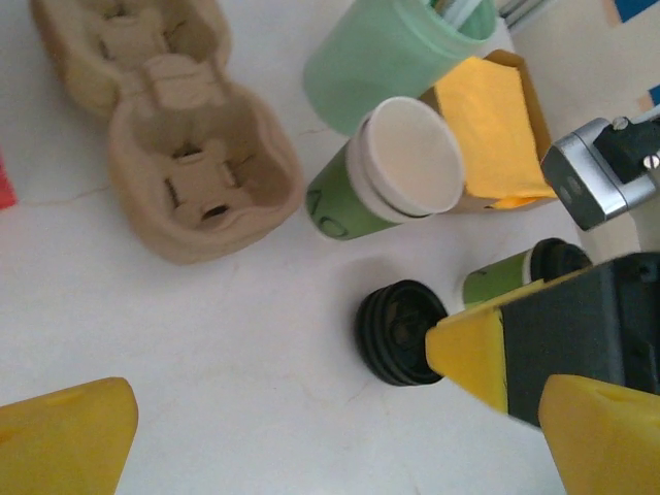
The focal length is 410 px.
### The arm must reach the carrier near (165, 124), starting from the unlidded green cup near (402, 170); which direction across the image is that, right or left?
Left.

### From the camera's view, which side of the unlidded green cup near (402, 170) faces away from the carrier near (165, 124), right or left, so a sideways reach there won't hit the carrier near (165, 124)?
Right.

